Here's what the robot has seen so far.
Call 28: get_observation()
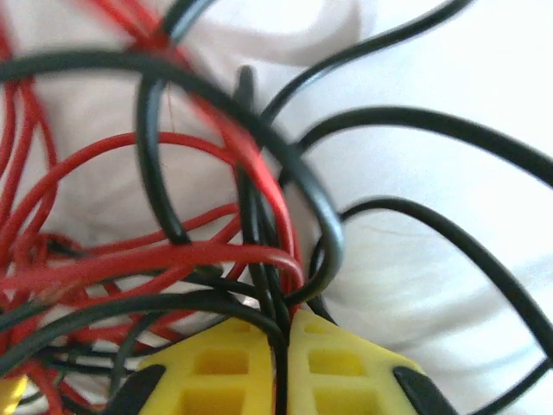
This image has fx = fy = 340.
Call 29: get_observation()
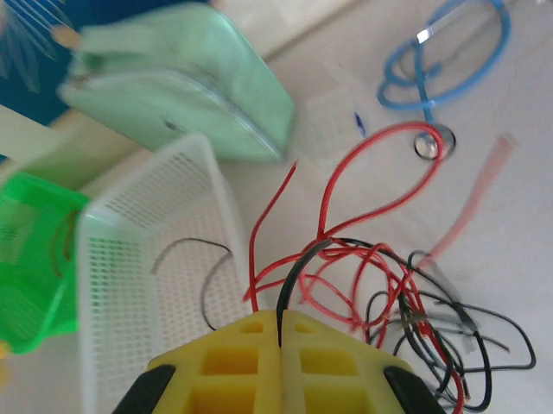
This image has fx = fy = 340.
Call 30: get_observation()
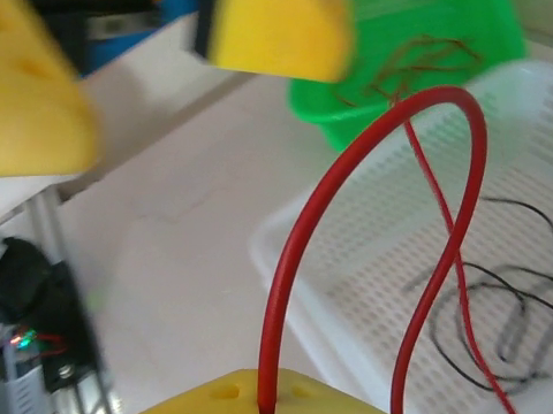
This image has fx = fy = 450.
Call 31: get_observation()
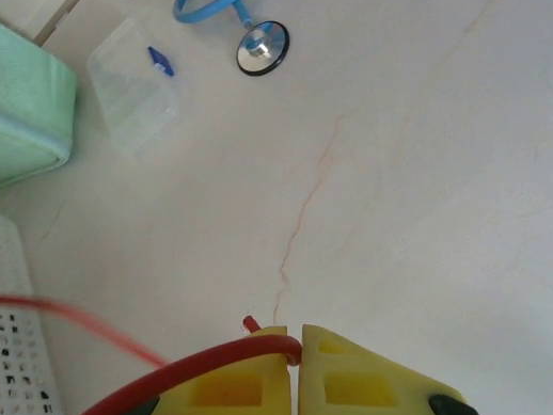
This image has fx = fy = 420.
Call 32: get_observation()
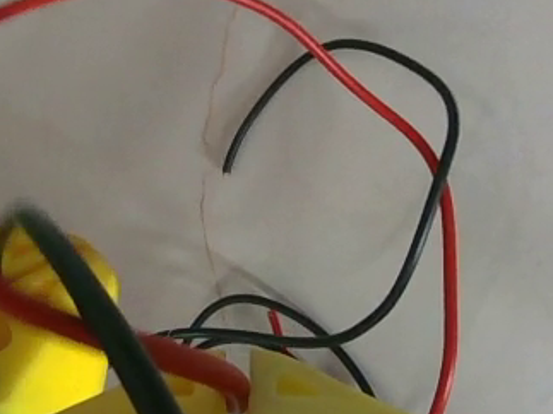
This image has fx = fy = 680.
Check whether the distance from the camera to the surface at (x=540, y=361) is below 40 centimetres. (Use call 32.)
yes
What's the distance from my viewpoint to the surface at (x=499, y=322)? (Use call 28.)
I'd say 9.8 centimetres.
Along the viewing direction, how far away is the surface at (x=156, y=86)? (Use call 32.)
Estimated at 26.5 centimetres.
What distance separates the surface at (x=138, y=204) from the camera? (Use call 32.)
Around 27.5 centimetres.
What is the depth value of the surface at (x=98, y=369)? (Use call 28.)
About 12.7 centimetres from the camera.
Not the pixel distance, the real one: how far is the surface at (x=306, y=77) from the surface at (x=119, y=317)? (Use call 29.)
45.9 centimetres
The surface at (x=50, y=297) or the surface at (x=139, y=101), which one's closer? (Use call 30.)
It's the surface at (x=50, y=297).
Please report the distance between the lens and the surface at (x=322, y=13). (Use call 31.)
Roughly 29.8 centimetres.
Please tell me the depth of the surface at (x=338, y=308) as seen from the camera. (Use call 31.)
I'd estimate 23.9 centimetres.
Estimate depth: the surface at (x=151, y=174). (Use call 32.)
It's 27.0 centimetres away.
